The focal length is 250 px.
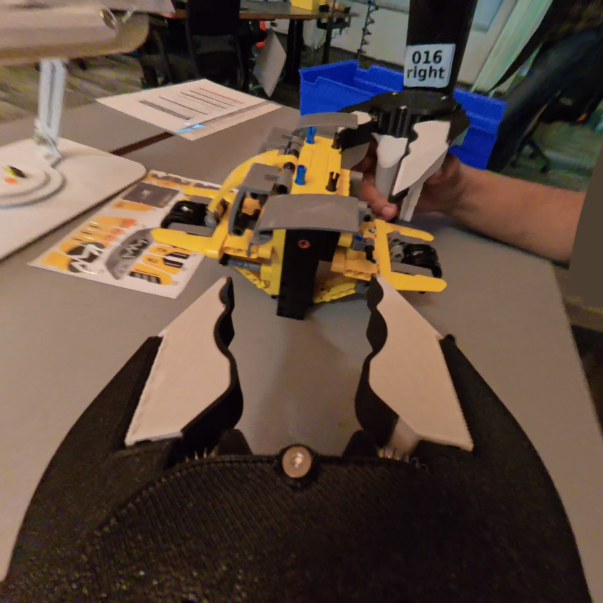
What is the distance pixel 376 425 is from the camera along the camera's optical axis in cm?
7.0

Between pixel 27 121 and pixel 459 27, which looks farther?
pixel 27 121

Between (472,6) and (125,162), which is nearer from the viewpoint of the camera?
(472,6)

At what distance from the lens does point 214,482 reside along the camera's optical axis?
0.05 meters

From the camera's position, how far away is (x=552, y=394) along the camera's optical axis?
0.693ft

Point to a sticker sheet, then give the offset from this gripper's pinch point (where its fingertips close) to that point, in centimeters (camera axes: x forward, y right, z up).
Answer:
(121, 241), offset (9.6, -17.8, 4.4)

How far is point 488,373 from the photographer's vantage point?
0.21m

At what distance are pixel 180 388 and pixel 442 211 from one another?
1.192 feet

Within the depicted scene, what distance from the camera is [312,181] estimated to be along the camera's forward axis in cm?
13.2

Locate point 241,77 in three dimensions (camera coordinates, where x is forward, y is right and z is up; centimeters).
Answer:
(189.0, -44.5, 167.6)

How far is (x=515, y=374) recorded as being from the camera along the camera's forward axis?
219mm

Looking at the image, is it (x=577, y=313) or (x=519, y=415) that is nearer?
(x=519, y=415)

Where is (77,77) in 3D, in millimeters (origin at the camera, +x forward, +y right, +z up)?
(2531, -2245, 2239)

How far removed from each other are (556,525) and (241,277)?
9.13 inches

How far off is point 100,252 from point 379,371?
273 mm

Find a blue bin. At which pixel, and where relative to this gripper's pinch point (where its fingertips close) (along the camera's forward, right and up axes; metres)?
(342,88), offset (0.194, 0.056, 0.277)

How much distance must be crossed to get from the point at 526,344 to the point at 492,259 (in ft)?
0.41

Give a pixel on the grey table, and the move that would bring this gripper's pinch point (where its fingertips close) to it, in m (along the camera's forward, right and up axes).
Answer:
[294, 375], offset (0.037, -0.006, -0.070)

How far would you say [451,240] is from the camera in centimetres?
33.3

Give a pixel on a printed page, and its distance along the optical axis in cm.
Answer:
(192, 104), 50.4 cm

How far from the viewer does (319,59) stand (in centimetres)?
408.3
